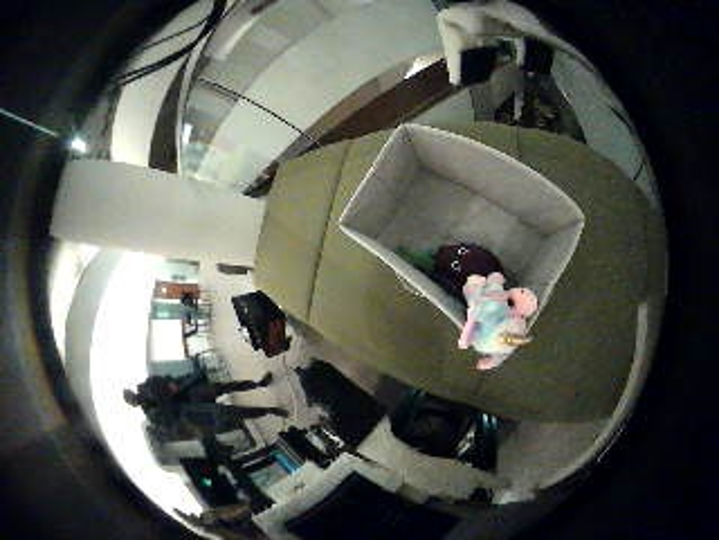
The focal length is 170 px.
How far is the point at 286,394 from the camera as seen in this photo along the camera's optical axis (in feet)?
4.508

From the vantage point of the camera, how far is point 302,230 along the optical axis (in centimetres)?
66.2

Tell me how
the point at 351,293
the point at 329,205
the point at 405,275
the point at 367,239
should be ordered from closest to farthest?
the point at 405,275 < the point at 367,239 < the point at 351,293 < the point at 329,205

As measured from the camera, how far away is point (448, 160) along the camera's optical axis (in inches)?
10.77

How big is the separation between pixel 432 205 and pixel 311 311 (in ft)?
1.674

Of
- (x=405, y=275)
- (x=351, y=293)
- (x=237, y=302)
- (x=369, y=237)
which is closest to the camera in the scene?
(x=405, y=275)

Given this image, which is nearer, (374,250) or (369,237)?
(374,250)

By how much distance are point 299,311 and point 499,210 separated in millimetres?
690

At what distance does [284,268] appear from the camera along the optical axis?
712 millimetres

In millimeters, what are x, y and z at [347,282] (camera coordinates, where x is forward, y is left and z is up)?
(511, 30, -48)

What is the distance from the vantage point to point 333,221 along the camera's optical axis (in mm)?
571

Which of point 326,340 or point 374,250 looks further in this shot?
point 326,340

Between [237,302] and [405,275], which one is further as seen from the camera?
[237,302]

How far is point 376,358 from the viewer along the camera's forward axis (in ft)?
1.420

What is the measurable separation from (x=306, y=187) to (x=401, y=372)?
2.488ft

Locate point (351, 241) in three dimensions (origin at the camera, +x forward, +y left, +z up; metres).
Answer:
(0.517, 0.017, 0.075)

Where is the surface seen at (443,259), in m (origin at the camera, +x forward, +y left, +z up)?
(0.279, -0.152, 0.012)

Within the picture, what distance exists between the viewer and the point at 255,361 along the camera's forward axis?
180.8cm

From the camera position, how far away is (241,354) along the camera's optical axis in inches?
83.35

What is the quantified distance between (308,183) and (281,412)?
2216mm

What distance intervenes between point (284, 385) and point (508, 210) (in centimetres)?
201.9

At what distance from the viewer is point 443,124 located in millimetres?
369

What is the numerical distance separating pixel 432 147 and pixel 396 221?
0.191 m
